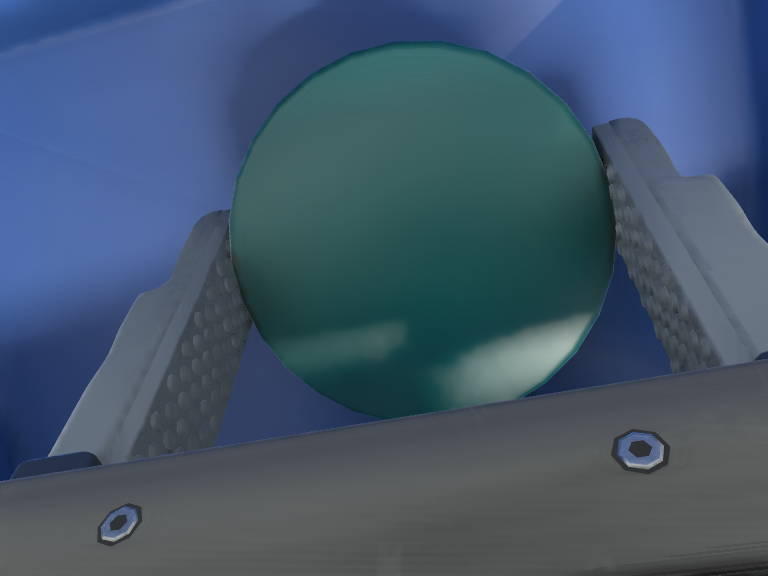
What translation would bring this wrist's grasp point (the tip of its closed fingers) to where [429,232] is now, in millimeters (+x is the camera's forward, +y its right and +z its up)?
(-18, 2, -8)

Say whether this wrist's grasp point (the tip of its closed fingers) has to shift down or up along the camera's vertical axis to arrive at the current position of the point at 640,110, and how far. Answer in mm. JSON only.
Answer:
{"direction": "up", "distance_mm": 24}

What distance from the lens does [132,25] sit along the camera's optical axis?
0.17 meters

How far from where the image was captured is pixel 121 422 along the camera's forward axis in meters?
0.10

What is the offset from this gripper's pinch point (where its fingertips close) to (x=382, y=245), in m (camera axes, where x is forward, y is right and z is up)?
(-0.016, -0.008, -0.010)

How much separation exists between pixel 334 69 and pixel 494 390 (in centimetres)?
7.3

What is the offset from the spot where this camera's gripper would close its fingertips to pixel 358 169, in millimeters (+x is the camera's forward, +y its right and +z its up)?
(-19, -12, 5)

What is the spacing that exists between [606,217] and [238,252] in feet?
0.25

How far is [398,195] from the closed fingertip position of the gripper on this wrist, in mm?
19

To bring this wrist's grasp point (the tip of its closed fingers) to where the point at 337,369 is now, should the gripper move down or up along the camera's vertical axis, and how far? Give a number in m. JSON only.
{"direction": "down", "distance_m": 0.036}

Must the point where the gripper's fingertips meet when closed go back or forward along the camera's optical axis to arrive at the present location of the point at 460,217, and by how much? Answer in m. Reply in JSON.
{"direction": "back", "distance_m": 0.020}

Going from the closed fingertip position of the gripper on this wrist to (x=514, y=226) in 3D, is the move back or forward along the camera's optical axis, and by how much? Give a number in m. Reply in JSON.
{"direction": "back", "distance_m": 0.020}

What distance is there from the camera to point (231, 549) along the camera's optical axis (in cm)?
6.1

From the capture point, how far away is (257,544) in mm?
60

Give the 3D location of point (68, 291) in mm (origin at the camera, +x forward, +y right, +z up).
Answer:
(193, -92, -1)

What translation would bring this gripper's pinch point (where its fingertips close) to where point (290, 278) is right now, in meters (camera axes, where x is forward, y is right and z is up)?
(-0.011, -0.027, -0.017)

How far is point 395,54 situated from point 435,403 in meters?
0.07

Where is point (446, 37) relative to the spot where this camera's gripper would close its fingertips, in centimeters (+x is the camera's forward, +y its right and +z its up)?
(1.2, 0.8, 4.3)

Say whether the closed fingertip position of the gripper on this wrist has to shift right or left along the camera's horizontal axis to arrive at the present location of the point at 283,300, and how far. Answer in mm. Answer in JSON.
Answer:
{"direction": "left", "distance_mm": 29}

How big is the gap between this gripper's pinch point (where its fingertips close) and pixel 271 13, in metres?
0.06
